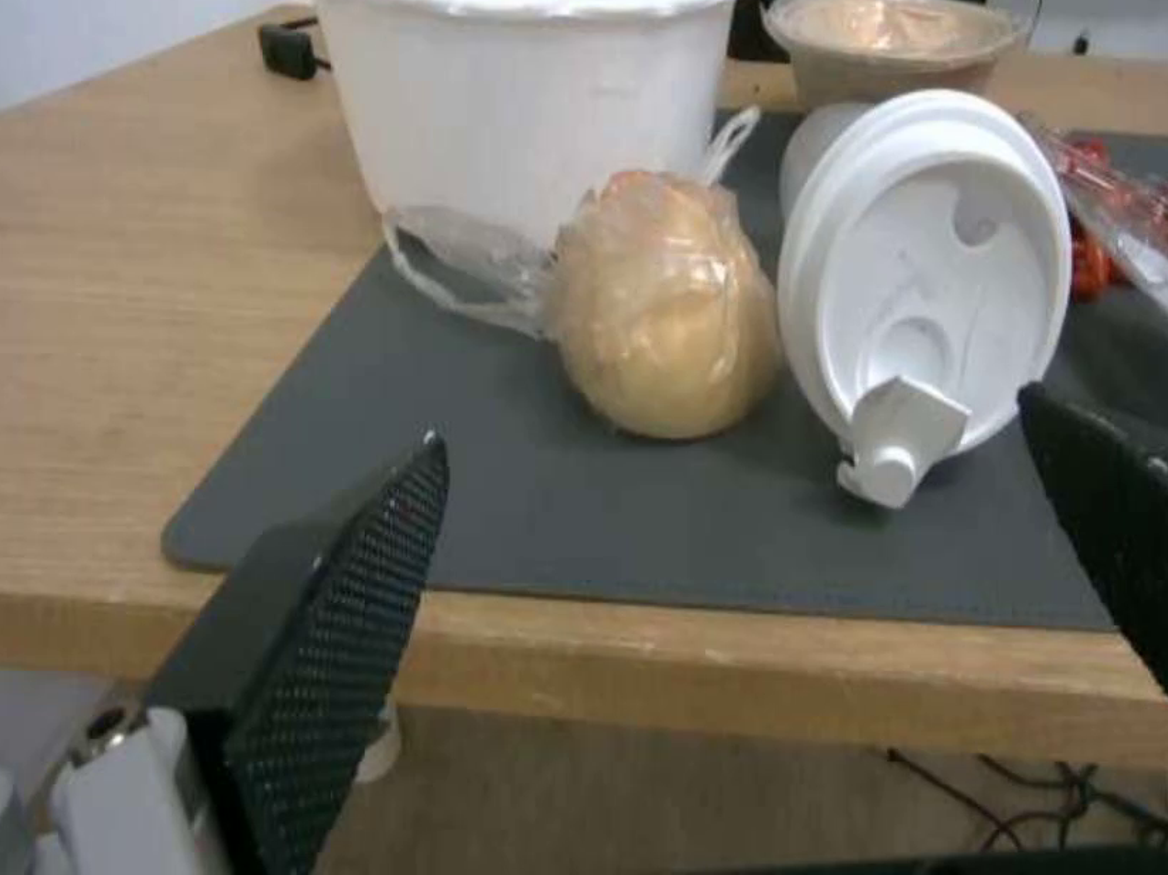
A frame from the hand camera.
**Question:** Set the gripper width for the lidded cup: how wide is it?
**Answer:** About 86 mm.

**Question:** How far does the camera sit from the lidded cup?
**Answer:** About 201 mm.

